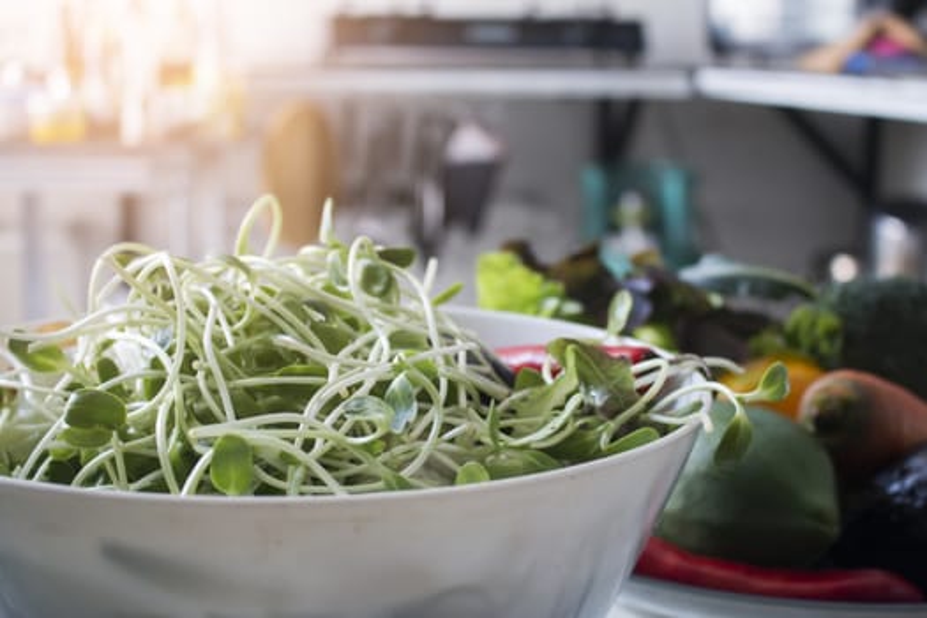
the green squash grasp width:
8 centimetres.
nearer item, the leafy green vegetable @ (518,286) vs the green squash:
The green squash.
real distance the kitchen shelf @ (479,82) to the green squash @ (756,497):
249 centimetres.
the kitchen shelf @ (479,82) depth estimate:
336 centimetres.
